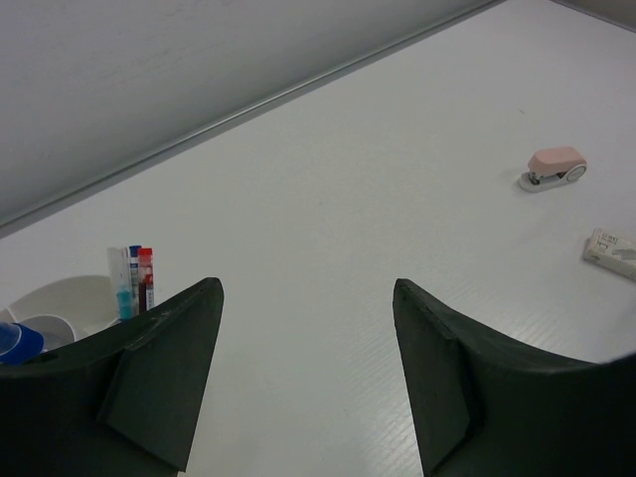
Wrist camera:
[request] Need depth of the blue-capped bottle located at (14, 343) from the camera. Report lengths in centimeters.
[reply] 21.5 centimeters
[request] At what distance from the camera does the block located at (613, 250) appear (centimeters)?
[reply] 35.2 centimeters
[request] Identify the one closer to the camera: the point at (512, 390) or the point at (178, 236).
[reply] the point at (512, 390)
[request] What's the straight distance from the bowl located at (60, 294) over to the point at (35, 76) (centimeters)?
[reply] 27.5 centimeters
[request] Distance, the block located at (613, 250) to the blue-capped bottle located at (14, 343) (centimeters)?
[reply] 46.4 centimeters
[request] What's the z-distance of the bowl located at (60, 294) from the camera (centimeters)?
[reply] 28.4 centimeters
